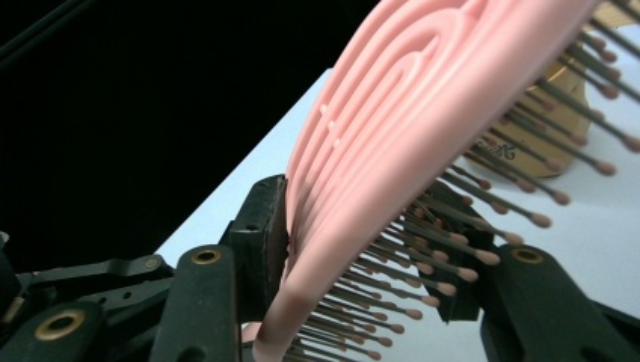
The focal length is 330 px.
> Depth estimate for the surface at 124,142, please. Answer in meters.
approximately 1.038 m
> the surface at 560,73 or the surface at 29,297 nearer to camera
the surface at 29,297
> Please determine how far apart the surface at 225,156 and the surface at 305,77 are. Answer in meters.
approximately 0.550 m
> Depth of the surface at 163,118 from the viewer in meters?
approximately 1.111 m
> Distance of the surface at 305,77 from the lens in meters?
approximately 1.552 m
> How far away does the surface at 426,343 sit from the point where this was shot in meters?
approximately 0.197 m
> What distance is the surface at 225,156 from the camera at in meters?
approximately 1.318 m
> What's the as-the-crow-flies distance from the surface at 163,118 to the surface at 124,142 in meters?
approximately 0.148 m
